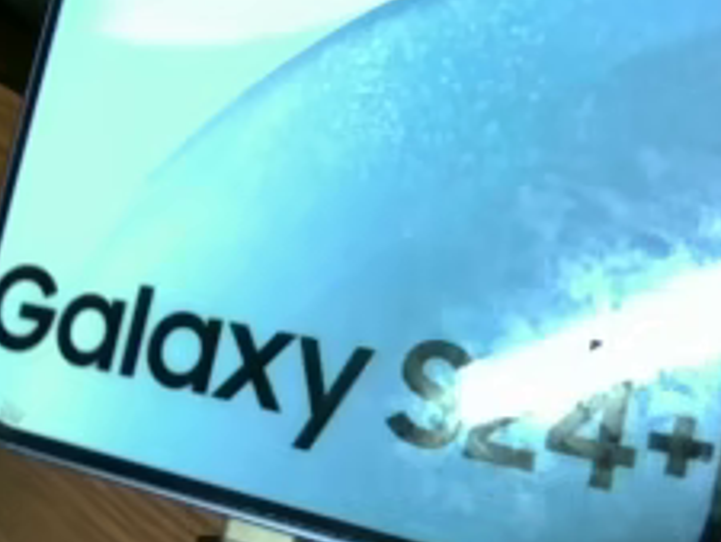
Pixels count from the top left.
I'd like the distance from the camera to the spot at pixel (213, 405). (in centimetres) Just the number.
9
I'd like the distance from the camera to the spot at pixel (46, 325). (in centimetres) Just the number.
10
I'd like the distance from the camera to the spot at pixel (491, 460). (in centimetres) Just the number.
8
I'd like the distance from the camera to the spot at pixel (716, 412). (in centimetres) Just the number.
8
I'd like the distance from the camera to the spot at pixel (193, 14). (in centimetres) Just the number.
10
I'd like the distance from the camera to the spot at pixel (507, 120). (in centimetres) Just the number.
9
